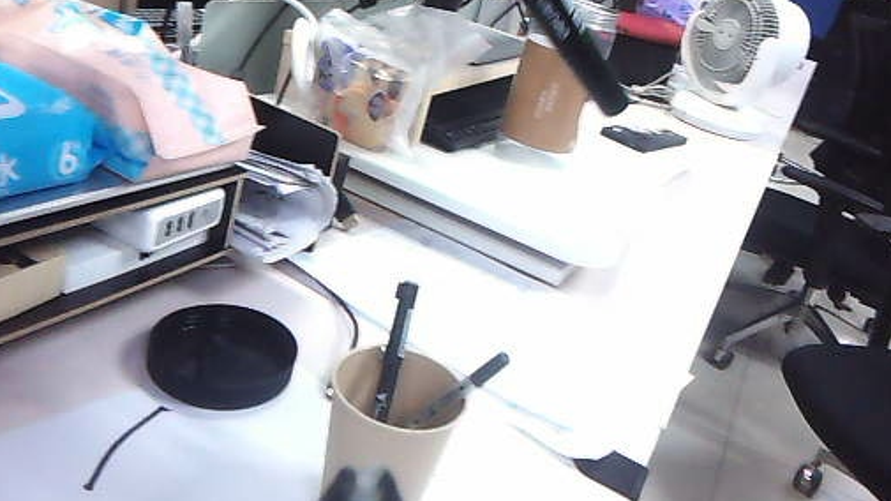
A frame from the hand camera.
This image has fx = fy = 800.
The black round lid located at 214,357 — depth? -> 55.3cm, roughly.
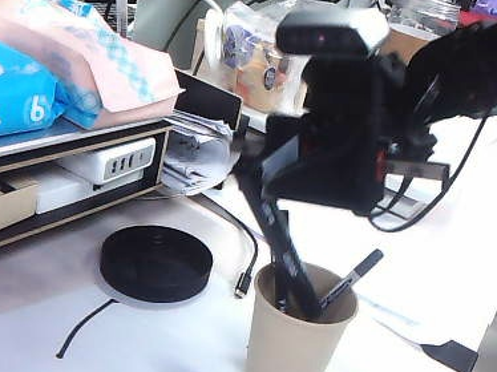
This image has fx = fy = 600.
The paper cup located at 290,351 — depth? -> 39.6cm, roughly.
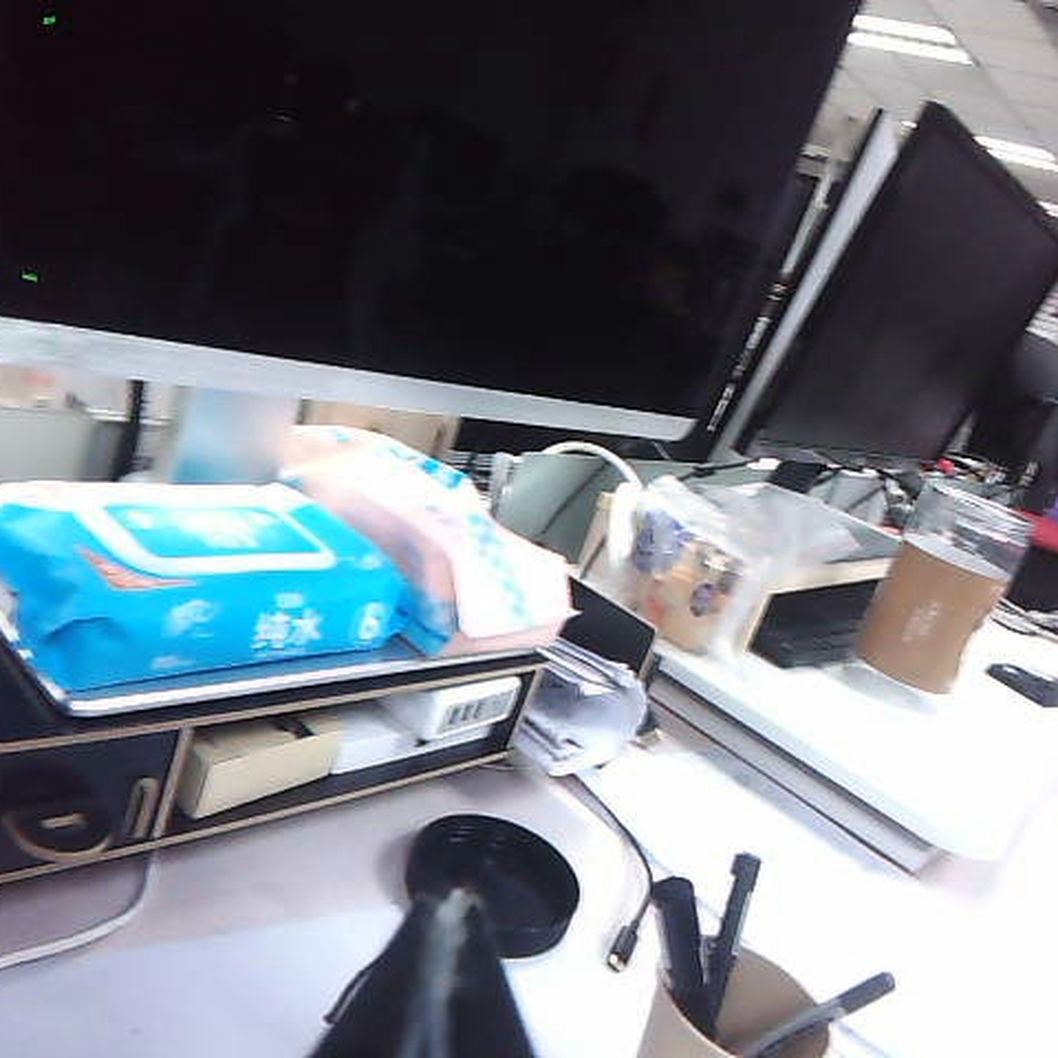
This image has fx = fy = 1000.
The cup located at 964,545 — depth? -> 91.7cm, roughly.
